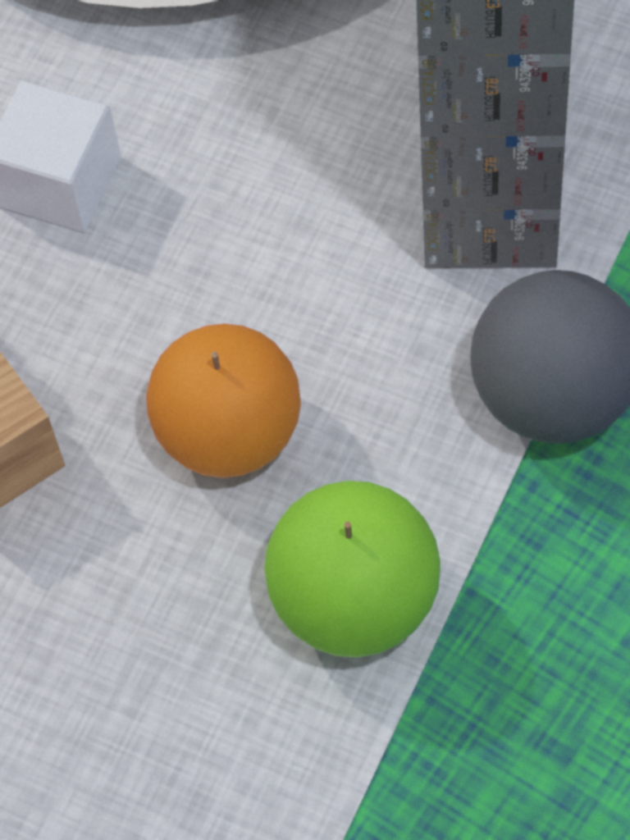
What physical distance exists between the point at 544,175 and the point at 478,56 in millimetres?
83

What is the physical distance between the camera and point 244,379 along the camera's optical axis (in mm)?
910

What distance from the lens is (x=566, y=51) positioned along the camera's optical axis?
0.849 meters

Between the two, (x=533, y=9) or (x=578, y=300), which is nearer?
(x=533, y=9)

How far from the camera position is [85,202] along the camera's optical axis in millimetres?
994

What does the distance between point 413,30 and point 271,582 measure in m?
0.281

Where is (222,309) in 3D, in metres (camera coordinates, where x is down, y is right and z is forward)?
(-0.045, -0.038, 0.985)

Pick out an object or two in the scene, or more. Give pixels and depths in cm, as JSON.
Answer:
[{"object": "ball", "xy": [554, 356], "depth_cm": 89.6}]

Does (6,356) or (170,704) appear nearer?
(170,704)

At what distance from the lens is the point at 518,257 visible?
0.978 m

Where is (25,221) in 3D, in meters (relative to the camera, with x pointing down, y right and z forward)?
(-0.083, -0.121, 1.009)

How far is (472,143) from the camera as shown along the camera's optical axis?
90.4 centimetres

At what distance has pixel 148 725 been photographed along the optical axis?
0.908 meters

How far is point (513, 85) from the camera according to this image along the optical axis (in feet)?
2.851

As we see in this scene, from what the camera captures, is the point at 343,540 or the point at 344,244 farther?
the point at 344,244

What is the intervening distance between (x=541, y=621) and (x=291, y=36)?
28.9 cm

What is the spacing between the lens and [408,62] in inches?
40.72

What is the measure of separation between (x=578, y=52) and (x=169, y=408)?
0.836 feet
